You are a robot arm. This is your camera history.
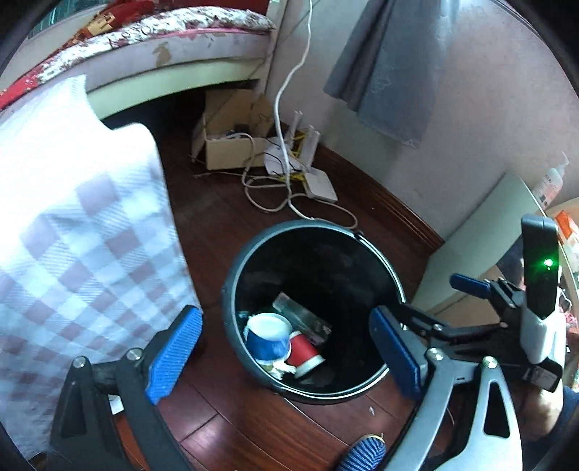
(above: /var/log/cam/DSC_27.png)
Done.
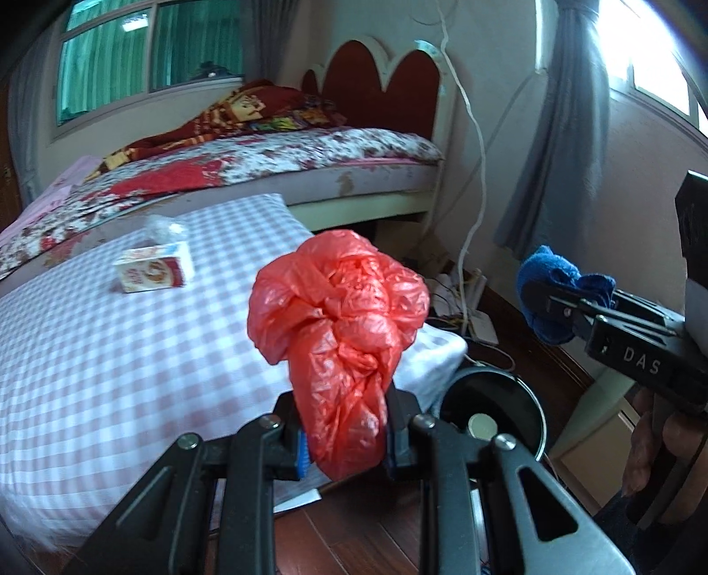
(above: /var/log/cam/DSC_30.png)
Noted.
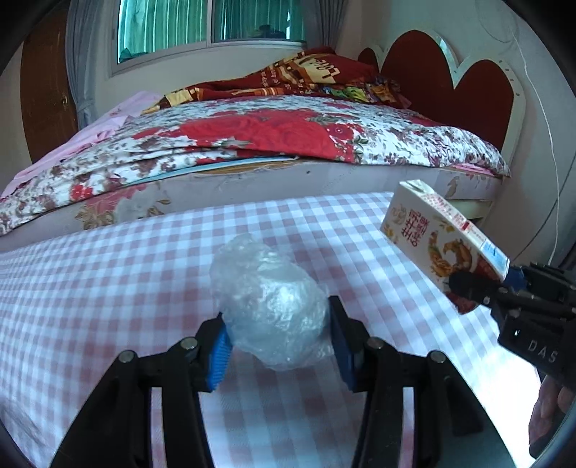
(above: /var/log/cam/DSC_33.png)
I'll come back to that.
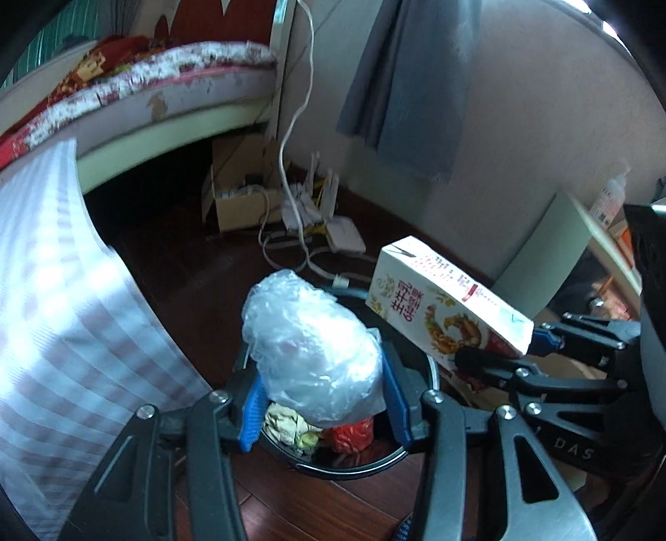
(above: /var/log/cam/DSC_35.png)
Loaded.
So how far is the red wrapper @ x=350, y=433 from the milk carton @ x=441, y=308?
0.267 m
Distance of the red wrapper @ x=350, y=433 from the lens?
0.315 m
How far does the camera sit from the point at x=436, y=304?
0.139 m
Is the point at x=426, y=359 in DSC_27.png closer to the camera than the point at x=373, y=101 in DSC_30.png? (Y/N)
Y
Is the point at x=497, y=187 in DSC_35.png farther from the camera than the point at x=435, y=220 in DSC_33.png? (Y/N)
Y
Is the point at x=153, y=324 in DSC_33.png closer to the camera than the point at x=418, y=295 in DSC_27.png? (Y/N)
Y
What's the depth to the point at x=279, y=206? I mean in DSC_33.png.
0.295 m
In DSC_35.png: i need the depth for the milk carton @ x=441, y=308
0.136 m
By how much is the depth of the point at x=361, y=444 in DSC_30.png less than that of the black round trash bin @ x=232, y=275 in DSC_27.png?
0.169 m
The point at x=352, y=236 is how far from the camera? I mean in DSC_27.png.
0.317 m
